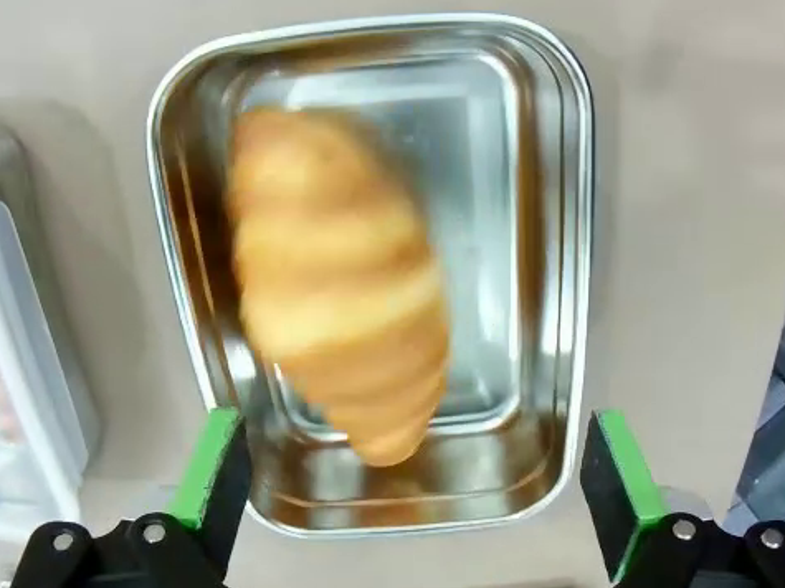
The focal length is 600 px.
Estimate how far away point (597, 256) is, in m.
0.237
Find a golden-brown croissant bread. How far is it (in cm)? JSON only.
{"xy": [337, 273], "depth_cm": 17.4}
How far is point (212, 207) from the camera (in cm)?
19.3
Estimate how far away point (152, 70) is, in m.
0.204
